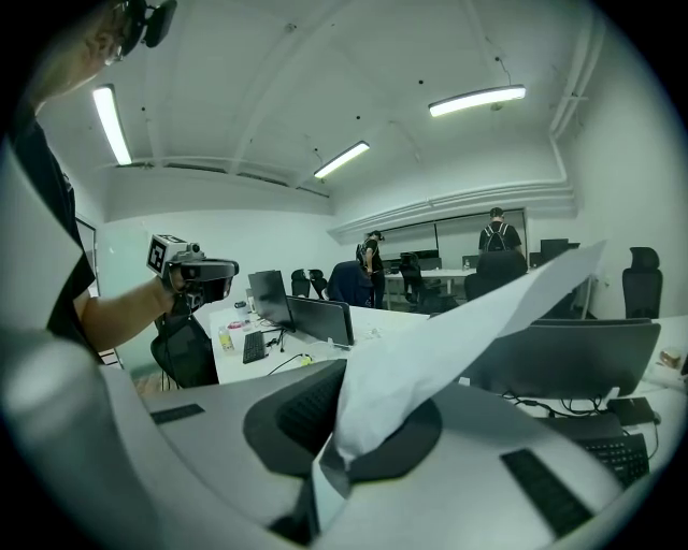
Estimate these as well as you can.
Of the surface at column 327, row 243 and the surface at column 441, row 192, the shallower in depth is the surface at column 441, row 192.
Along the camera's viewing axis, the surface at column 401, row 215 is 3.34 m out.
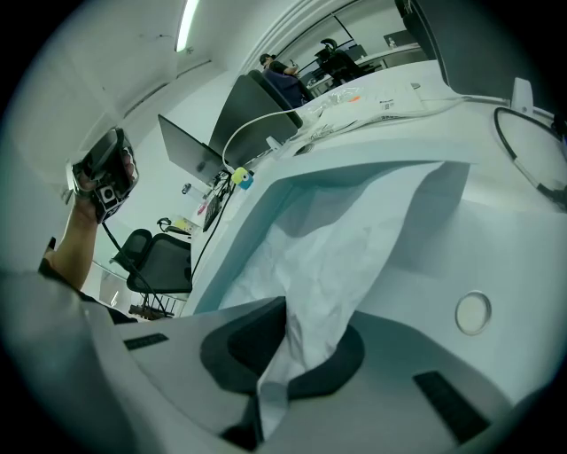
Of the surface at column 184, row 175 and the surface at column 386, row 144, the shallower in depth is the surface at column 386, row 144.
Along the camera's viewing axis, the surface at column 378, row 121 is 0.17 m out.
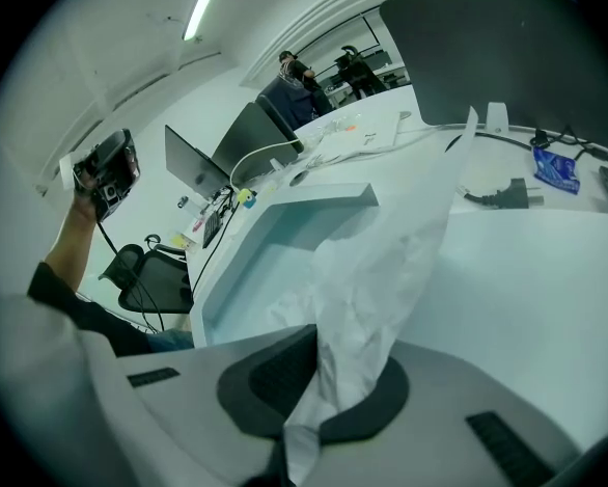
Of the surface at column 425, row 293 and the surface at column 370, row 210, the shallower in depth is the surface at column 425, row 293.
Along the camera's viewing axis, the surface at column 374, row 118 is 0.37 m out.
